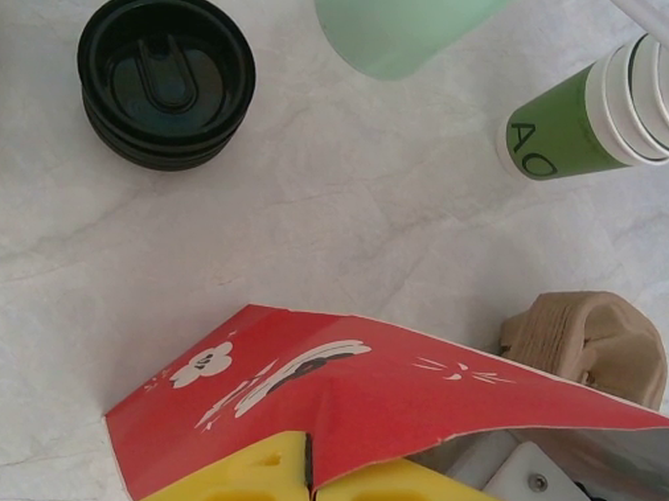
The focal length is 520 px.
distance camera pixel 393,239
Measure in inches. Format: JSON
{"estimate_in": 15.4}
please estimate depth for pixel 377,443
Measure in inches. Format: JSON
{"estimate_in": 3.0}
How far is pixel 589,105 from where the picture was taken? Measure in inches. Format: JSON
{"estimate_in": 14.1}
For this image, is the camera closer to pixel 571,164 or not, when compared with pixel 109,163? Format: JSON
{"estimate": false}
